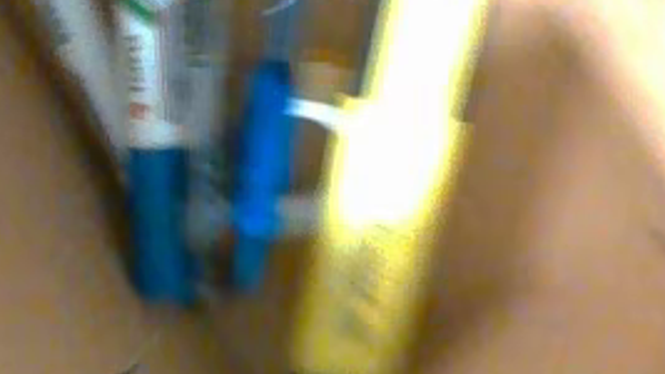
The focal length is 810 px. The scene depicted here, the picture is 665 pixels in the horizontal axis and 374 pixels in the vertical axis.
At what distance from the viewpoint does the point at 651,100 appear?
21.9 cm

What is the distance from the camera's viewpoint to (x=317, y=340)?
219 millimetres

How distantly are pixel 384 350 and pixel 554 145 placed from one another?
7.3 cm

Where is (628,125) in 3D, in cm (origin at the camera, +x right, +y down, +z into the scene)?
(8.3, -1.7, 22.2)

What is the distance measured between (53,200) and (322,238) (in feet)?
0.220

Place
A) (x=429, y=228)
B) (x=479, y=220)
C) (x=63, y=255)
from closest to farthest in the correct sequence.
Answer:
1. (x=63, y=255)
2. (x=429, y=228)
3. (x=479, y=220)

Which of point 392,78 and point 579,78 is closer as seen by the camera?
point 392,78

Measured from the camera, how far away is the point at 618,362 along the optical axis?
0.187 meters

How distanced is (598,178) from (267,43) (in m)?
0.100

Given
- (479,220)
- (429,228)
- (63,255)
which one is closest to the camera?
(63,255)

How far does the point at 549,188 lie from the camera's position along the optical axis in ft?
0.747

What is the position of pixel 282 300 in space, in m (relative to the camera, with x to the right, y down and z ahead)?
(-0.014, 0.032, 0.236)

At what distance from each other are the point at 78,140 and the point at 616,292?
5.88 inches

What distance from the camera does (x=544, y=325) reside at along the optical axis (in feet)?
0.707

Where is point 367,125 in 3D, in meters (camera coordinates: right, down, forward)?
(0.009, -0.015, 0.200)

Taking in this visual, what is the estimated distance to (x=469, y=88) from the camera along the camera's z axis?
0.717 feet

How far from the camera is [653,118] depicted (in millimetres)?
221

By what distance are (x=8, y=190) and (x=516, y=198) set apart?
5.23 inches

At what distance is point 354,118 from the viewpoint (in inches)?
7.96

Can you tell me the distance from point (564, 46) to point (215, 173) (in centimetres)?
9.9

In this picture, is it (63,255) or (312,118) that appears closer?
(63,255)

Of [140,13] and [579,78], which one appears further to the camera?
[579,78]

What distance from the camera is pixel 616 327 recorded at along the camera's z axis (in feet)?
0.664
